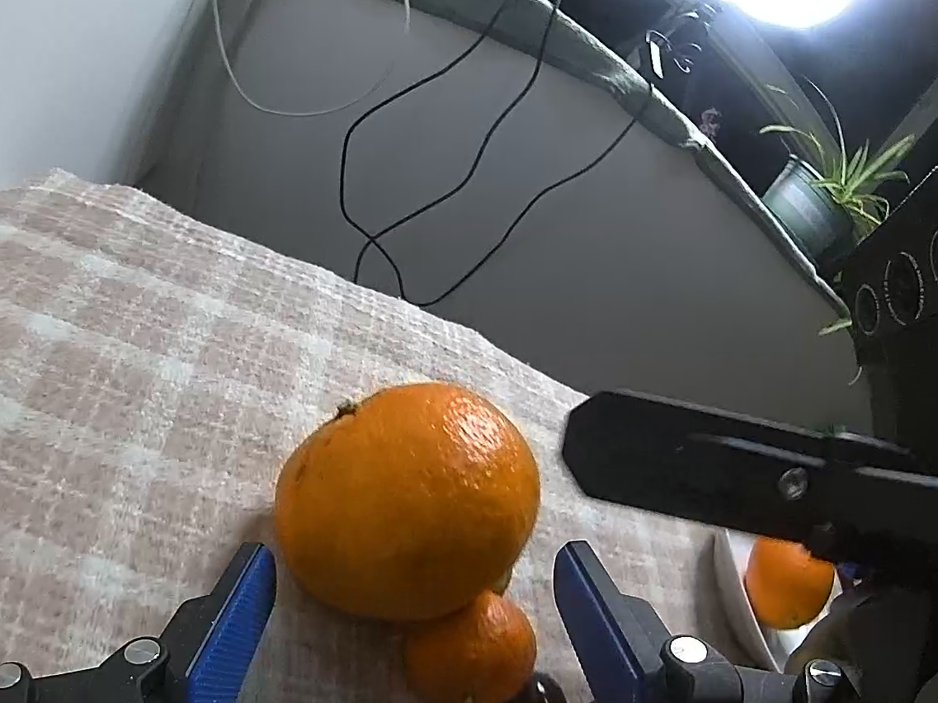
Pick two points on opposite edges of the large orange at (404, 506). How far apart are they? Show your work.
Physical size: about 6.7 cm
Edge pixels: (286, 558), (530, 451)
Apparent size = sqrt((530 - 286)^2 + (558 - 451)^2) = 266 px
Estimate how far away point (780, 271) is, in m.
0.538
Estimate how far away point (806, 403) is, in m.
0.744
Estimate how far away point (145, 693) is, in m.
0.064
